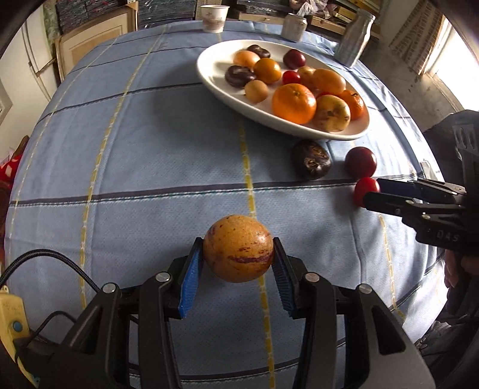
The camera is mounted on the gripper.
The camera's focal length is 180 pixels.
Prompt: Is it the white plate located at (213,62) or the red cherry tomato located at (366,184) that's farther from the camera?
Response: The white plate, I'd say.

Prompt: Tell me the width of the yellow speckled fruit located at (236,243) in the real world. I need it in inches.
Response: I'd estimate 1.6 inches.

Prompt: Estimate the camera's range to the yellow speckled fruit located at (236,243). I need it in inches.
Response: Approximately 3.8 inches.

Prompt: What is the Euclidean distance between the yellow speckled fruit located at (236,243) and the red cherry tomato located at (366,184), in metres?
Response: Close to 0.151 metres.

